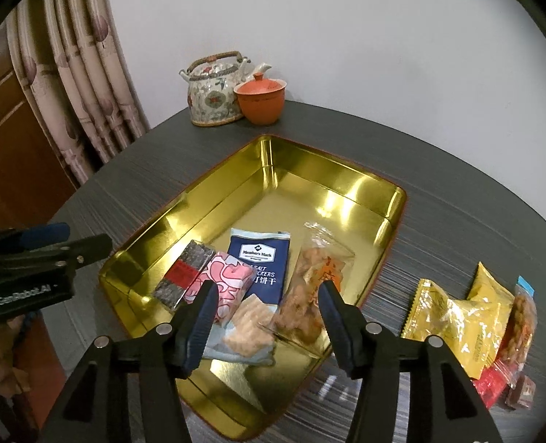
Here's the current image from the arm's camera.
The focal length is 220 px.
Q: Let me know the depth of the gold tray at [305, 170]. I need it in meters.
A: 0.249 meters
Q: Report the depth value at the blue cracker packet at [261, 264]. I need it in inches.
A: 6.9 inches
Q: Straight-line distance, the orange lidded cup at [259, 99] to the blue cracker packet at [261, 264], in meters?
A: 0.259 meters
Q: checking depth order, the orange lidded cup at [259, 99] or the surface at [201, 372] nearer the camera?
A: the surface at [201, 372]
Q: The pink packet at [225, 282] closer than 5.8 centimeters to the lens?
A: nope
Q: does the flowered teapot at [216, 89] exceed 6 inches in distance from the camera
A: yep
